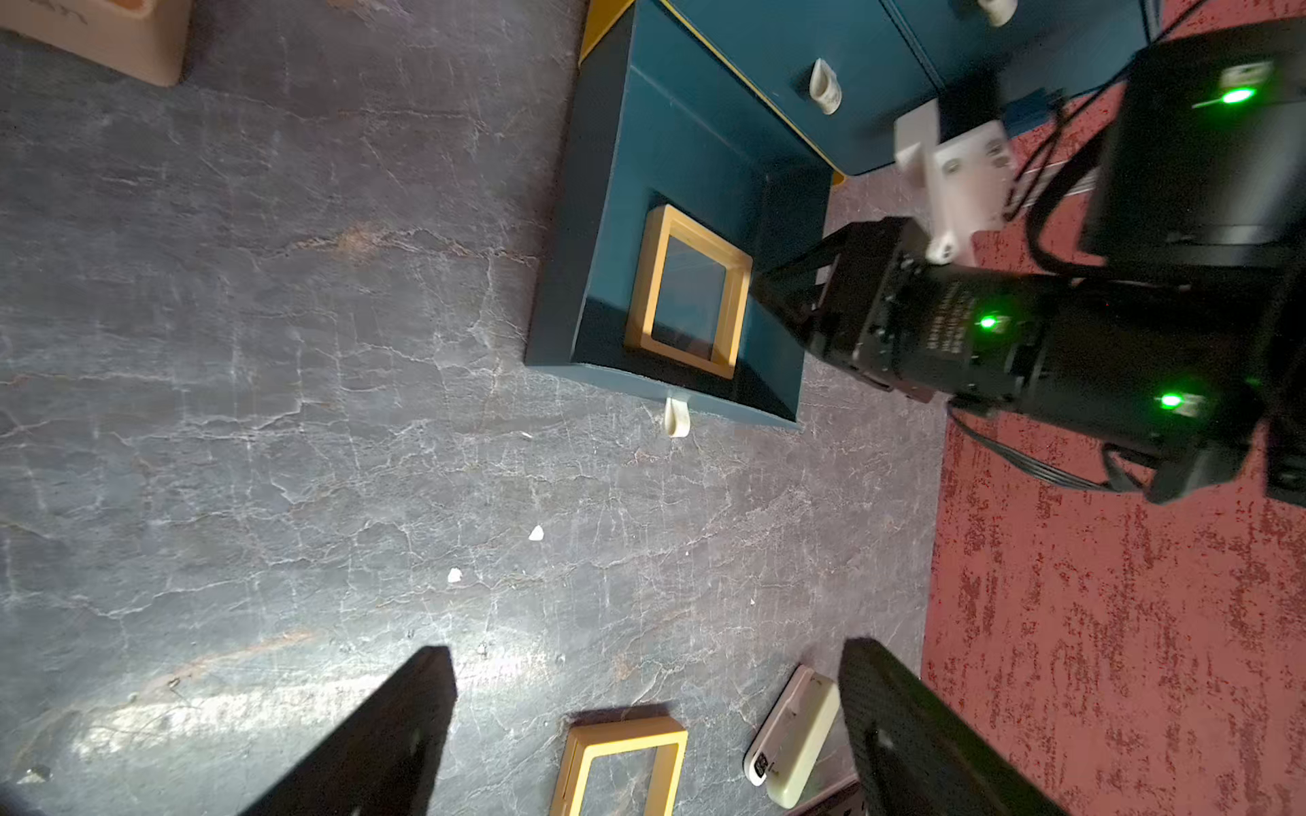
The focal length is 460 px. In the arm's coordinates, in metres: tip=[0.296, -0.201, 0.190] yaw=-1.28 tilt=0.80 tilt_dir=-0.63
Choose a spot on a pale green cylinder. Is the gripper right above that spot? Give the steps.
Pale green cylinder: at (791, 749)
Where the gripper would land: (428, 505)
Gap right in the image ~ 0.271 m
Gap up in the image ~ -0.227 m
Image right, in the arm's axes = (cos(yaw), sin(yaw)) = (cos(-1.28), sin(-1.28)) = (0.287, -0.958)
Image up, in the arm's axes = (-sin(yaw), cos(yaw)) = (0.958, 0.287)
Move = gap right * image right + gap up * image up = 0.271 * (0.287, -0.958) + (-0.227) * (0.958, 0.287) = (-0.140, -0.325) m
Target = tip + move = (0.296, -0.201) + (-0.140, -0.325) = (0.156, -0.526) m
Distance to move = sqrt((-0.140)**2 + (-0.325)**2) = 0.354 m
Lined up (within 0.02 m)? 0.354 >= 0.02, so no
